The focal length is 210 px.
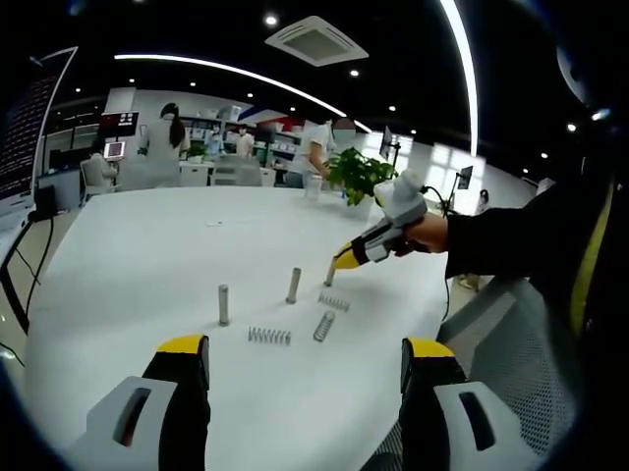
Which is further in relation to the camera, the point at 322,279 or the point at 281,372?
the point at 322,279

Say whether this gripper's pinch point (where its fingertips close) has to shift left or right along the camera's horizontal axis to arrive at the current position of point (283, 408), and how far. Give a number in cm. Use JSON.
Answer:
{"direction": "left", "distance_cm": 2.9}

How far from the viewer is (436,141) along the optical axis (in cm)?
425.4

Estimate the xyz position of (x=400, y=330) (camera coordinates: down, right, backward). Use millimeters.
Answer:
(140, 145, -291)

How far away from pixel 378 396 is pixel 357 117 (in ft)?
20.563

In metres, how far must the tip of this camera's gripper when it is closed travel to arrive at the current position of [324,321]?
0.178

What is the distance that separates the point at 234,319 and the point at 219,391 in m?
0.110

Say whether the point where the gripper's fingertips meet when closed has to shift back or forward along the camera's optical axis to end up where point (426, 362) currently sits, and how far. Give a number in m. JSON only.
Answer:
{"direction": "back", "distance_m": 0.038}

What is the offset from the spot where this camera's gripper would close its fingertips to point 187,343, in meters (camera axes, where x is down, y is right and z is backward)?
(-0.008, -0.065, 0.033)

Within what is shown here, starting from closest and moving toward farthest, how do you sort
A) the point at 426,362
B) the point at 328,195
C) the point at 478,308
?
the point at 426,362, the point at 478,308, the point at 328,195

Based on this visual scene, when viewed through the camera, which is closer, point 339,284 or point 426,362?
point 426,362

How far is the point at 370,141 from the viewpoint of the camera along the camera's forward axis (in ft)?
17.789

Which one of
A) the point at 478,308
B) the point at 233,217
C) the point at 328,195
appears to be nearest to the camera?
the point at 478,308

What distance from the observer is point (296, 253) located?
48.4cm

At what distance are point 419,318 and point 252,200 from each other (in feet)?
2.670

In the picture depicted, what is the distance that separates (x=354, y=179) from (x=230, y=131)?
5068mm

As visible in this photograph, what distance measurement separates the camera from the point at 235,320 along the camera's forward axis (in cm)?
25.0

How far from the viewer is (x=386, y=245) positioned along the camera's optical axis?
0.994ft

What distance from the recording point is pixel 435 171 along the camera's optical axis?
4430mm

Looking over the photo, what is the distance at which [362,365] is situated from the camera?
0.219m

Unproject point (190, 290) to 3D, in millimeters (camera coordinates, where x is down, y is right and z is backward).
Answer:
(74, -183, -275)

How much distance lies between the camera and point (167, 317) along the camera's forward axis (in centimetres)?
21.4

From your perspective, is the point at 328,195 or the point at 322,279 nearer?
the point at 322,279

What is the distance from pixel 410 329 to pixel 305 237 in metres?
0.383

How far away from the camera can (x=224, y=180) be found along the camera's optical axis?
270.9cm

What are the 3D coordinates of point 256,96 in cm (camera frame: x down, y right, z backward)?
(-418.5, -154.8, -475.5)

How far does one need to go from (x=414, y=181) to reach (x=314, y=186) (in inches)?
36.30
